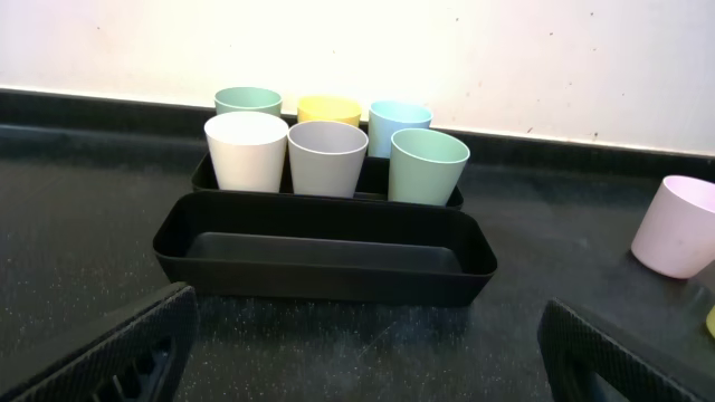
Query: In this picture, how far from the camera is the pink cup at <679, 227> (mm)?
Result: 336 mm
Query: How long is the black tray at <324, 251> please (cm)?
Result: 26.2 cm
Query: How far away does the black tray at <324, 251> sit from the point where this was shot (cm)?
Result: 33.5 cm
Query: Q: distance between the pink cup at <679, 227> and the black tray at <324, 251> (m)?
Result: 0.333 m
